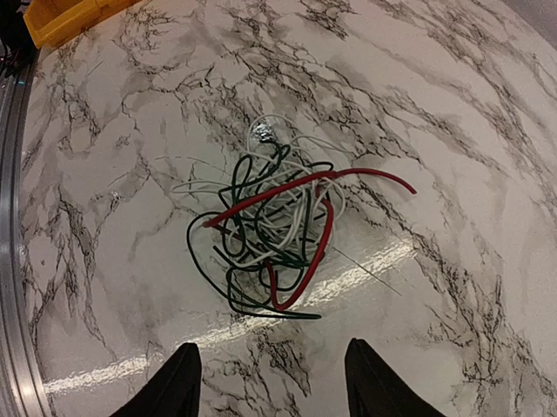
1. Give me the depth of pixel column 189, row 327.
183 mm
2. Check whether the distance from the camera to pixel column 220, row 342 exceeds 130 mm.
Yes
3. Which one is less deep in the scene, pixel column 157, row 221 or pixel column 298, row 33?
Pixel column 157, row 221
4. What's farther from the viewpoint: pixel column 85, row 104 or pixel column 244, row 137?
Pixel column 85, row 104
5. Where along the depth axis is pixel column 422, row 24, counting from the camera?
268 mm
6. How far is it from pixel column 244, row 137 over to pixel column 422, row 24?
249 mm
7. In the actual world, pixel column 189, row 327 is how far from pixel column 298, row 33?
286 mm
